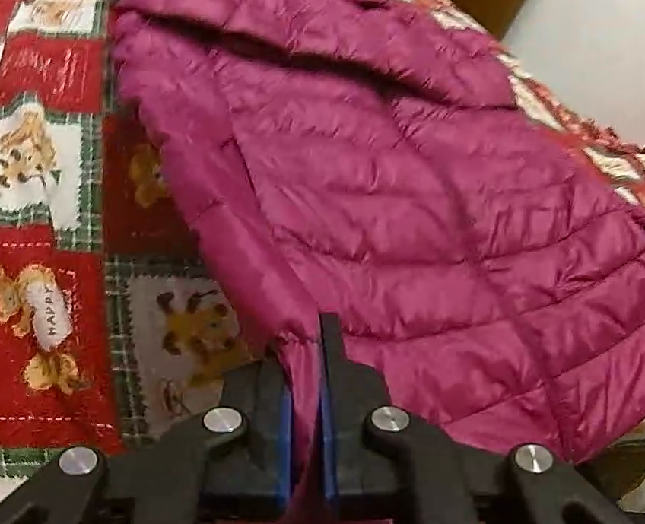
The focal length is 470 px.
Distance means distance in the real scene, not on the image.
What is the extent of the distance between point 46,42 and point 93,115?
103mm

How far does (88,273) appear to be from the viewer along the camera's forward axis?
0.580 feet

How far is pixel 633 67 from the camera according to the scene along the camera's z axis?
5.268ft

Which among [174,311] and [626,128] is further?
[626,128]

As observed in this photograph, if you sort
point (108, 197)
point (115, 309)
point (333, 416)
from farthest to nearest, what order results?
1. point (108, 197)
2. point (115, 309)
3. point (333, 416)

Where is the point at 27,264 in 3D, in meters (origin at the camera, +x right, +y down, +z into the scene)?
(-0.122, 0.004, 0.167)

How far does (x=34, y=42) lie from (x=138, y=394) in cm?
27.1

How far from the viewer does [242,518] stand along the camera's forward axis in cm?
7.5

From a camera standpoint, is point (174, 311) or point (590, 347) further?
point (590, 347)

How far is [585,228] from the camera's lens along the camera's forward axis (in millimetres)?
286

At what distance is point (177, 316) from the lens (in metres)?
0.18

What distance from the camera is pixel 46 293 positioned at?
16.3 cm

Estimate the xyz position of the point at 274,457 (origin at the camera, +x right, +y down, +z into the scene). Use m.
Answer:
(-0.008, 0.036, 0.081)

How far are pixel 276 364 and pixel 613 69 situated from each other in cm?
226.0

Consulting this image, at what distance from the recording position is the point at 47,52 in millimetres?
264

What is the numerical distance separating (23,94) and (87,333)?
17.1 centimetres

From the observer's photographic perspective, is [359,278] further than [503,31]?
No

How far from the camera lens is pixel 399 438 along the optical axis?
0.263 ft

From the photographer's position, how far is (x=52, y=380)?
0.478 ft

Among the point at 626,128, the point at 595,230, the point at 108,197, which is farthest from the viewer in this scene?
the point at 626,128

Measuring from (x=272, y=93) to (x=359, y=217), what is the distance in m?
0.11

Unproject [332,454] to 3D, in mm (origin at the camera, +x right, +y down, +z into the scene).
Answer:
(2, 36, 82)

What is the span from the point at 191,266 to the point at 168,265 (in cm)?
1.0
